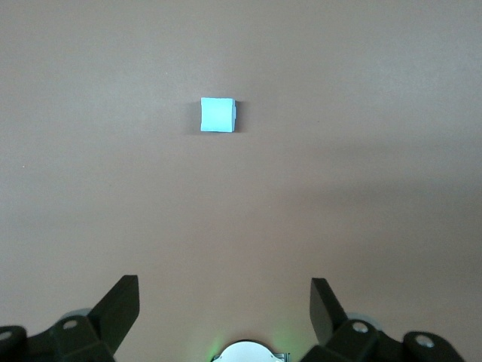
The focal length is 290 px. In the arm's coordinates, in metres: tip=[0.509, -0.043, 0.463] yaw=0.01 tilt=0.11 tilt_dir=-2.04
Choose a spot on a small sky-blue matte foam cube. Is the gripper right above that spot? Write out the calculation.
Small sky-blue matte foam cube: at (218, 111)
Going straight down, the gripper lands at: (249, 172)
Offset right in the picture ≈ -0.053 m
Offset up in the picture ≈ 0.125 m
Picture right, in the arm's axes = (cos(yaw), sin(yaw)) = (cos(0.01), sin(0.01)) = (1.000, 0.010)
Picture up, in the arm's axes = (-sin(yaw), cos(yaw)) = (-0.010, 1.000)
Move = offset right * picture right + offset up * picture up = -0.053 * (1.000, 0.010) + 0.125 * (-0.010, 1.000) = (-0.054, 0.124) m
Goal = tip + move = (0.509, -0.043) + (-0.054, 0.124) = (0.455, 0.081) m
Distance to move = sqrt((-0.054)^2 + 0.124^2) = 0.135 m
Lined up (within 0.02 m)? 0.135 >= 0.02, so no
